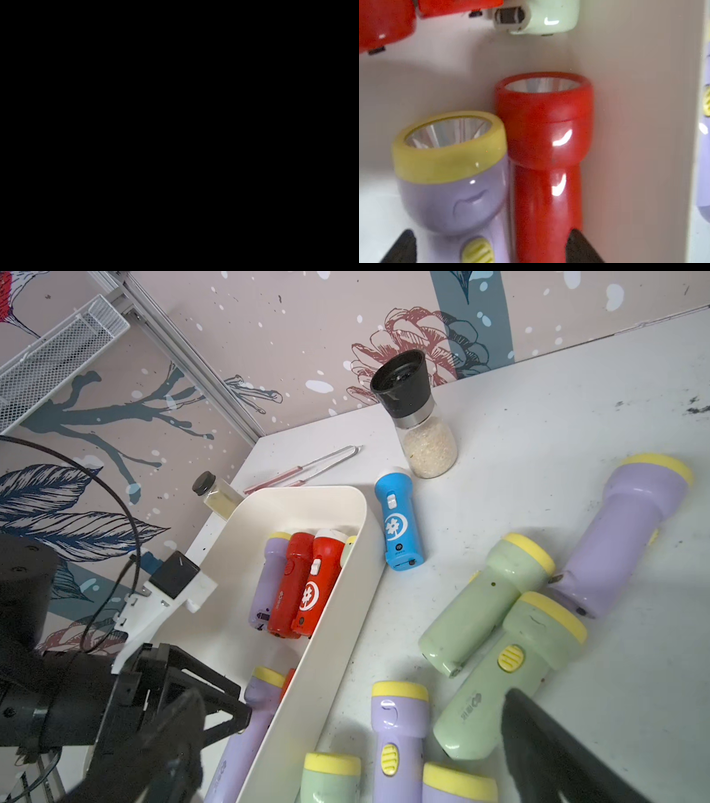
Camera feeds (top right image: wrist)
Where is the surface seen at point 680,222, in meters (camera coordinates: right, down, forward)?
(0.051, 0.029, 0.113)

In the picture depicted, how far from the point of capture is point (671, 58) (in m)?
0.101

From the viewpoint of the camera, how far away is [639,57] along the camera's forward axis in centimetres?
10.9

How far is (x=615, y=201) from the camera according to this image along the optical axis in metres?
0.135

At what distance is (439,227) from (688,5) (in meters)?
0.110

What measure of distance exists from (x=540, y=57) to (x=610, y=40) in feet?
0.124

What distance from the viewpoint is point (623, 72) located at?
117 mm

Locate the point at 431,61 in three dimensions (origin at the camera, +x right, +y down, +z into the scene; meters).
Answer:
(-0.048, -0.031, 0.117)

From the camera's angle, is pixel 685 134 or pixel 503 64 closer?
pixel 685 134

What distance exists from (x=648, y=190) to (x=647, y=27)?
0.195 feet

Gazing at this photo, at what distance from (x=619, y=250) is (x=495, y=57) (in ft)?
0.336

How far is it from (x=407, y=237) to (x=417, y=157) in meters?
0.024

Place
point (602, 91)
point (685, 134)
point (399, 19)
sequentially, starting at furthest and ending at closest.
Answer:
point (602, 91), point (685, 134), point (399, 19)

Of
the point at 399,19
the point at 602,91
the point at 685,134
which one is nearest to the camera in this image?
the point at 399,19

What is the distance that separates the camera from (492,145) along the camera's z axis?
9.7cm

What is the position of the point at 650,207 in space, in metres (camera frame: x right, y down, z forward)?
(0.044, 0.027, 0.121)

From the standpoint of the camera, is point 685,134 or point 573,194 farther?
point 573,194

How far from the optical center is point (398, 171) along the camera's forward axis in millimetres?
92

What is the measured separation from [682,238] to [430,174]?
0.305 ft

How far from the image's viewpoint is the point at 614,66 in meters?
0.119

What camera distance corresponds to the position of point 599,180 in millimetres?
140

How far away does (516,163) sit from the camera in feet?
0.405
